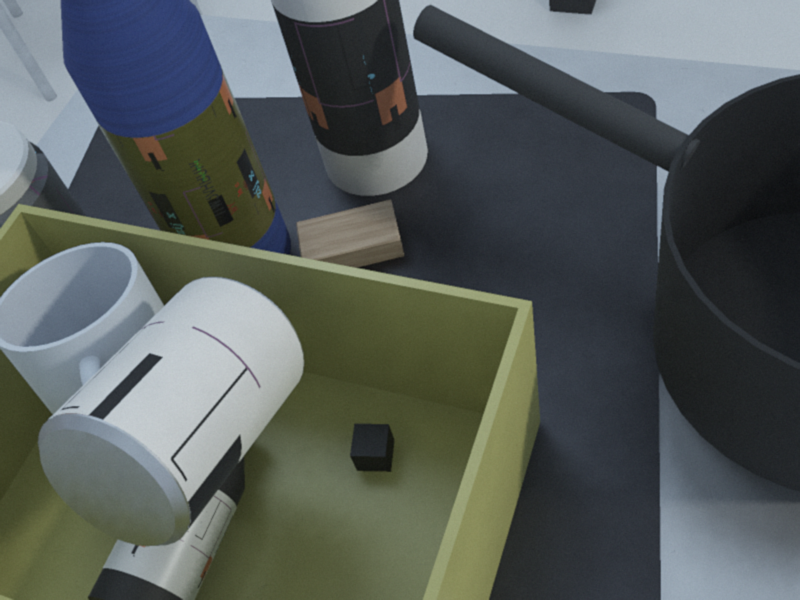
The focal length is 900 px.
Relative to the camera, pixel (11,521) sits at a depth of 0.530 m.
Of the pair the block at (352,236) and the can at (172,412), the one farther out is the block.
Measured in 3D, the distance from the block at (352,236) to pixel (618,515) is 0.244 m.
